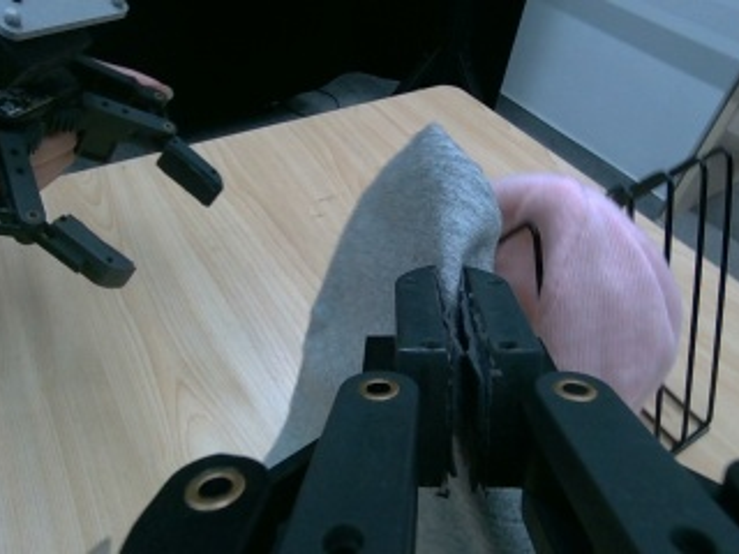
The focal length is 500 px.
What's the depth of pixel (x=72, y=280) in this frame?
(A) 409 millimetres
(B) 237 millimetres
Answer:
A
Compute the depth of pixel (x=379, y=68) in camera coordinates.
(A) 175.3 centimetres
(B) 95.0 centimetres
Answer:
A
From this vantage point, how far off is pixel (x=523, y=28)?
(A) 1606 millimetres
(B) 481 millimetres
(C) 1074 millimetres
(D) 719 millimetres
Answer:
A
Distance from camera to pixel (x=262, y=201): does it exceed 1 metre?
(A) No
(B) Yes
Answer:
A
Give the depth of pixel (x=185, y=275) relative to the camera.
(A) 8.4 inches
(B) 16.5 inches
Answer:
B
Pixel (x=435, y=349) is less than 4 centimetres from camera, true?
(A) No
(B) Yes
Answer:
A
